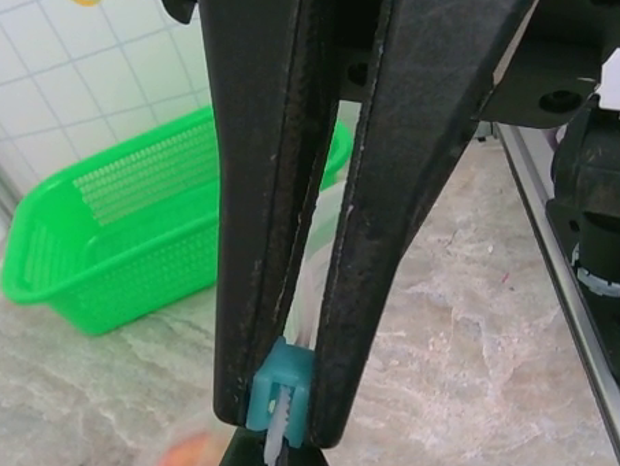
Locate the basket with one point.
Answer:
[147,235]

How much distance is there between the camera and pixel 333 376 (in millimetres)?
68

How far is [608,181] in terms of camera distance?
0.351 m

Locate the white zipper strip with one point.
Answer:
(271, 446)

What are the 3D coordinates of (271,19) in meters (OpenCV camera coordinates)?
(-0.005, -0.026, 0.065)

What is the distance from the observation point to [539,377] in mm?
390

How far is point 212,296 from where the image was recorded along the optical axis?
1.822 feet

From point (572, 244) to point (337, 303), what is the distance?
18.04 inches

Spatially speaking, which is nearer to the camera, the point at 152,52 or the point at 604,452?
the point at 604,452

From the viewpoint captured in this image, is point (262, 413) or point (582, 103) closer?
point (262, 413)

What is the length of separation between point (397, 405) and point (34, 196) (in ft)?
1.622

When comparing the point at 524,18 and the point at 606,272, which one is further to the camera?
the point at 606,272

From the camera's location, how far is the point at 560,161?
370 mm

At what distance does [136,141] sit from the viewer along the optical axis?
0.676 m

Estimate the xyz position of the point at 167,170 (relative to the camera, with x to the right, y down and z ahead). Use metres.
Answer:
(-0.190, -0.083, 0.704)

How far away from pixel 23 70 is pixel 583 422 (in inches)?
29.41

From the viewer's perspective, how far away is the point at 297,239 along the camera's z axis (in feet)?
0.258

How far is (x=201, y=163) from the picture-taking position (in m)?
0.714

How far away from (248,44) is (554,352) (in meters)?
0.400
